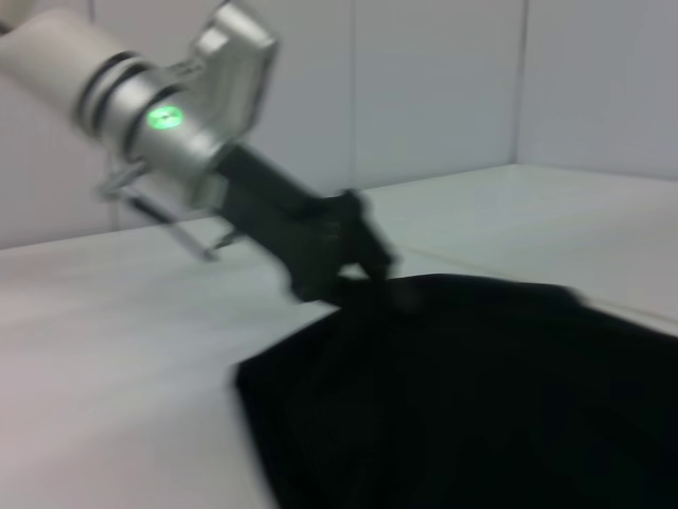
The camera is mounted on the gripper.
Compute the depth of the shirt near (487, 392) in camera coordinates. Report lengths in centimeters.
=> 37.6 cm.
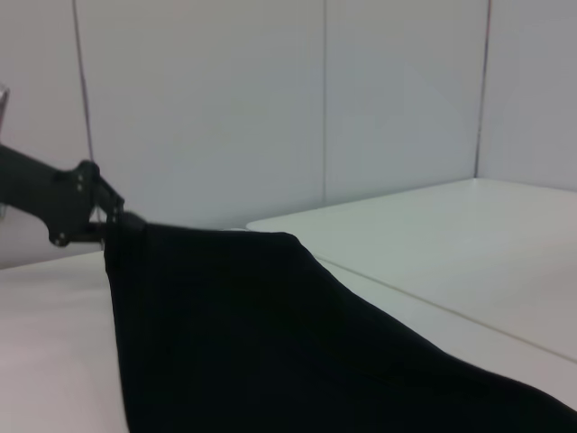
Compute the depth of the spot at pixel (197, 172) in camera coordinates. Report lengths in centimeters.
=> 81.9 cm.
